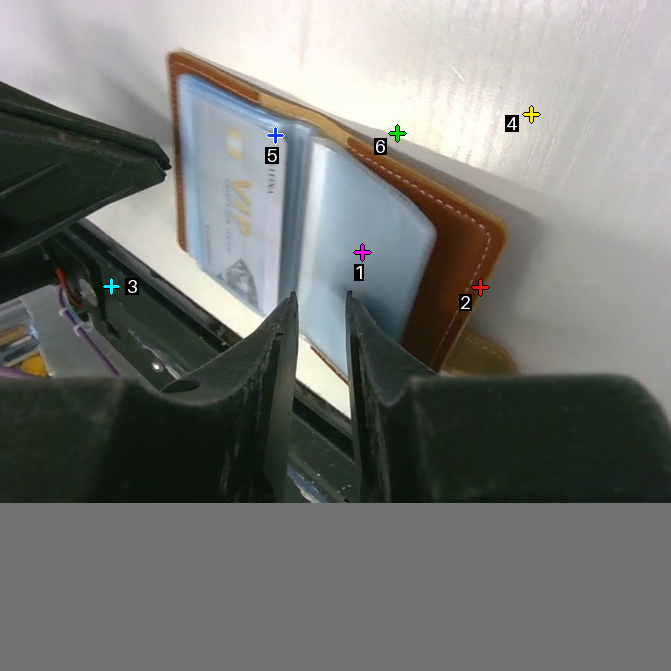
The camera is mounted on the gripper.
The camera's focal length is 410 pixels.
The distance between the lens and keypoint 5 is 0.145 metres.
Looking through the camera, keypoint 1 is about 0.139 metres away.
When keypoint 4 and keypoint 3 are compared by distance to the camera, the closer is keypoint 4.
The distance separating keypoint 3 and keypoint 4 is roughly 0.364 metres.
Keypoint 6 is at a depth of 0.127 metres.
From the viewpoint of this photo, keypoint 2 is 0.125 metres away.
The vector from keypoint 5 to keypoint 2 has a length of 0.086 metres.
